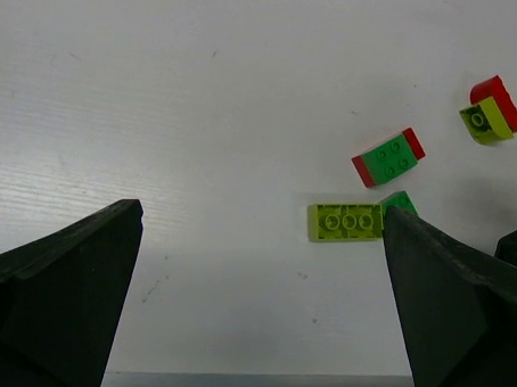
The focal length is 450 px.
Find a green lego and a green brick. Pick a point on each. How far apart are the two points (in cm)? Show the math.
Green lego: at (337, 222), depth ≈ 38.5 cm
Green brick: at (390, 159), depth ≈ 39.0 cm
Gap in the image plane ≈ 7.1 cm
Depth gap = 39.0 - 38.5 = 0.5 cm
Distance = √(gap in the image plane² + depth gap²) = √(7.1² + 0.5²) = 7.1 cm
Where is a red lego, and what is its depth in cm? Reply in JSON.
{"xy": [491, 88], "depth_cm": 44.7}
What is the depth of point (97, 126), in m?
0.36
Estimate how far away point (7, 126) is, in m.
0.34
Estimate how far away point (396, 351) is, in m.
0.41
